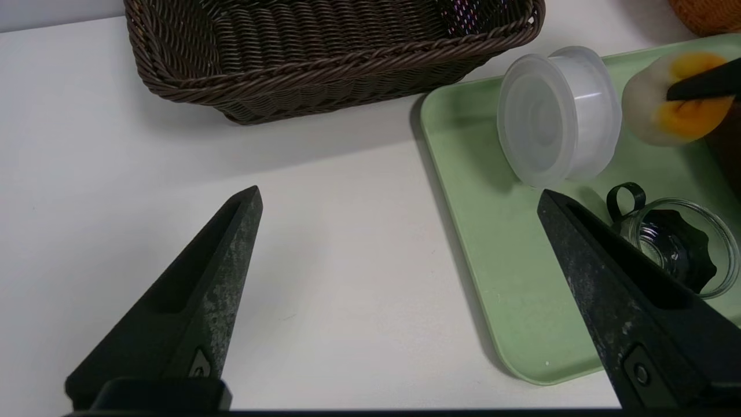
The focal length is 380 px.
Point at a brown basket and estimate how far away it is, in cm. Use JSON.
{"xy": [359, 59], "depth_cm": 25.8}
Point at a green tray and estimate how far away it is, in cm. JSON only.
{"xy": [544, 345], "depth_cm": 29.1}
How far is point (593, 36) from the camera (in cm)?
40.3
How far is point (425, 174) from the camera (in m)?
0.34
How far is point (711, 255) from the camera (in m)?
0.28
